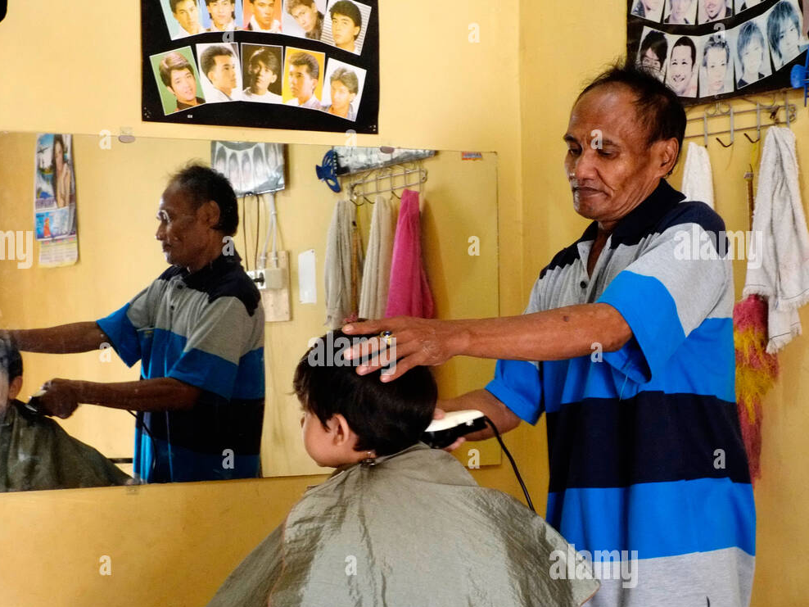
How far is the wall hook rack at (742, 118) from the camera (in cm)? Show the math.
Endpoints: (686, 129), (797, 113)
Actual span: about 24.4 cm
Span in the image = sqrt((797 - 686)^2 + (129 - 113)^2) = 112 px
Focal length: about 980 px
Distance from the camera = focal length * actual span / span in the image = 980 * 24.4 / 112 = 213.5 cm
